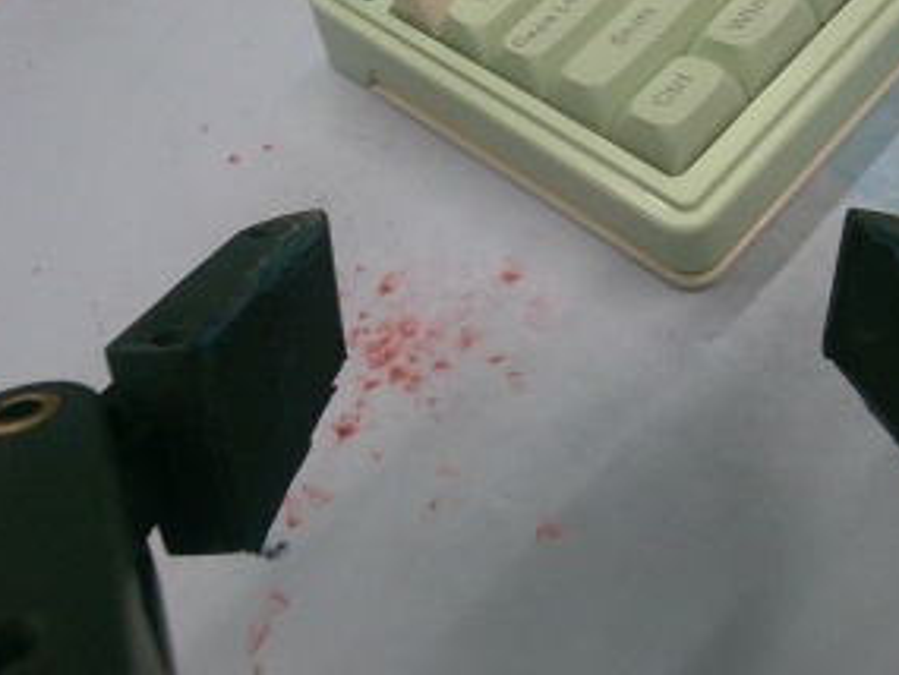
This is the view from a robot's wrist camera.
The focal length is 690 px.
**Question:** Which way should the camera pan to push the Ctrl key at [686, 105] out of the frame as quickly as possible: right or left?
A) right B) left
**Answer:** B) left

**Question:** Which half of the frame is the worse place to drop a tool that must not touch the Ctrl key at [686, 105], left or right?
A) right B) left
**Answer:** A) right

